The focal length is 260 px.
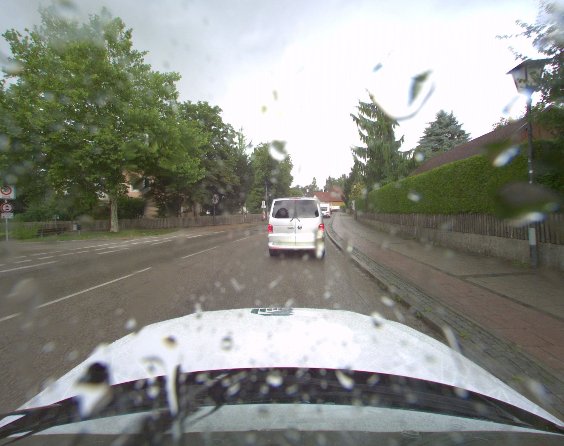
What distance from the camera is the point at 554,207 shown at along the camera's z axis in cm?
567

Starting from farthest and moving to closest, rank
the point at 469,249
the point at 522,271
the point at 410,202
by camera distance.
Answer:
the point at 410,202 → the point at 469,249 → the point at 522,271

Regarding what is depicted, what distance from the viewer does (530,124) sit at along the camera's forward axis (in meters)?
4.99

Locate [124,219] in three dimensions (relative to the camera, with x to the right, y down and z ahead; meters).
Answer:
(-14.42, -0.35, 22.83)

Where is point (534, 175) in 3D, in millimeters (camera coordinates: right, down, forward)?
(5211, -996, 5624)

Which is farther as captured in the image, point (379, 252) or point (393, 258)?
point (379, 252)

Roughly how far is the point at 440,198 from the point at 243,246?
7597 millimetres

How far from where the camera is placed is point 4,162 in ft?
39.8

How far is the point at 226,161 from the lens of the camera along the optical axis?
22741 mm

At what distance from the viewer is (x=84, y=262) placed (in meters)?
7.99

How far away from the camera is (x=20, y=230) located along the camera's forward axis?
19696mm

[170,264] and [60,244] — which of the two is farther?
[60,244]

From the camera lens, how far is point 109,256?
9116 mm

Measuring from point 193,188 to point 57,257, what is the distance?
13.9 metres

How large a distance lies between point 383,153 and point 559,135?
13771mm

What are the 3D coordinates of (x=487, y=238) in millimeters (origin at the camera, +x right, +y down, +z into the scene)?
(5299, 385, 7034)

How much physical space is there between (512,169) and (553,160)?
2.11 ft

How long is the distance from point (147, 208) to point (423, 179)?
2421 cm

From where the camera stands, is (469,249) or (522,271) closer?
(522,271)

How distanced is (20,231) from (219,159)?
1730 centimetres

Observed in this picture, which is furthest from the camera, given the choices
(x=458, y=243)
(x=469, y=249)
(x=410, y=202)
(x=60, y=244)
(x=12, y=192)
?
(x=12, y=192)

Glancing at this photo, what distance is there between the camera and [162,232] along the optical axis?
19113mm

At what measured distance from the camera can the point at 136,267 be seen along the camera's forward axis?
7.23m
